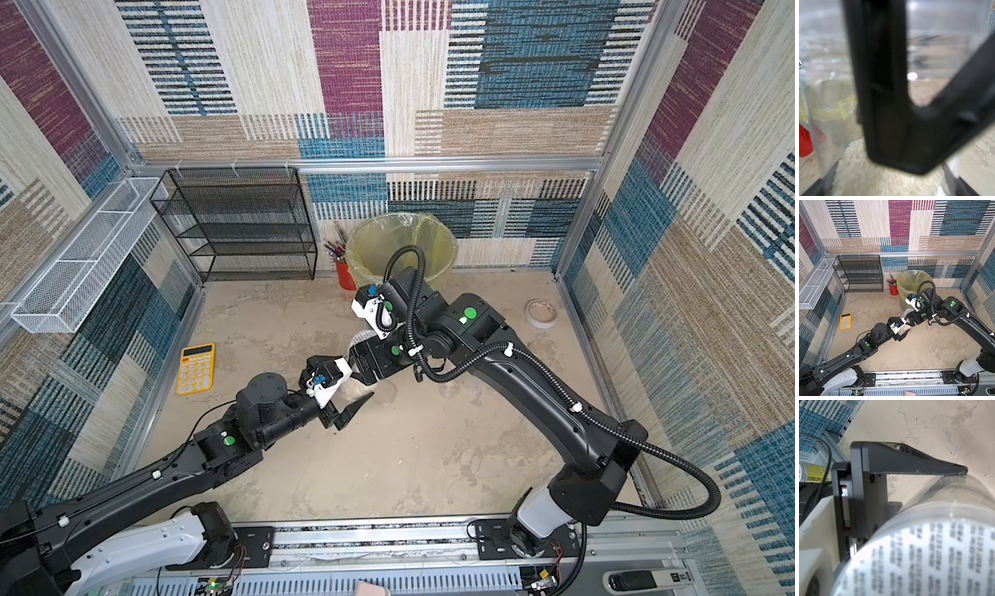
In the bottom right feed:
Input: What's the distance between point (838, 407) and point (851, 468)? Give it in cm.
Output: Around 61.7 cm.
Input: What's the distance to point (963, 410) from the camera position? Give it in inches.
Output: Roughly 14.9 in from the viewpoint.
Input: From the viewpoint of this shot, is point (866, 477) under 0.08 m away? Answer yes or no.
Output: No
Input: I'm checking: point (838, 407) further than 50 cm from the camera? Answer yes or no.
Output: Yes
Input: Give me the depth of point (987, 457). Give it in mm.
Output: 343 mm, roughly.
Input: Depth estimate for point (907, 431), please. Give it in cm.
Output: 48.2 cm from the camera.
